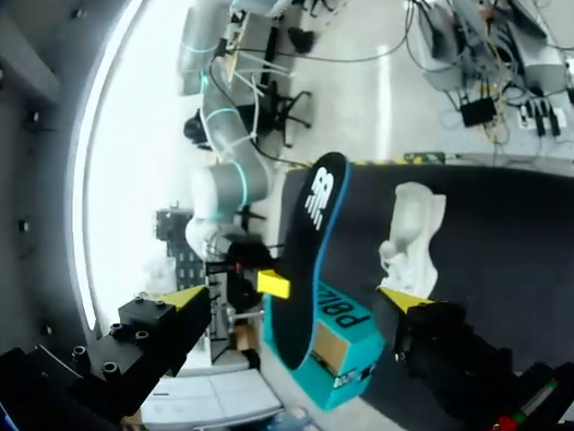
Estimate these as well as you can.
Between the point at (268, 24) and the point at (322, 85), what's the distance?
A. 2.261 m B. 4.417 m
A
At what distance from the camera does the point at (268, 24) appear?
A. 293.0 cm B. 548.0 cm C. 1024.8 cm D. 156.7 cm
A
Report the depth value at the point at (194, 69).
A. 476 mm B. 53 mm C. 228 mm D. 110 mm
A
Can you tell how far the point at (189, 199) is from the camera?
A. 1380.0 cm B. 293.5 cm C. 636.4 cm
B
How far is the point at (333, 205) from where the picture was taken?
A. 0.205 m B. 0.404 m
A
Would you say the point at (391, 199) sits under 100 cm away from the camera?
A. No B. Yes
B
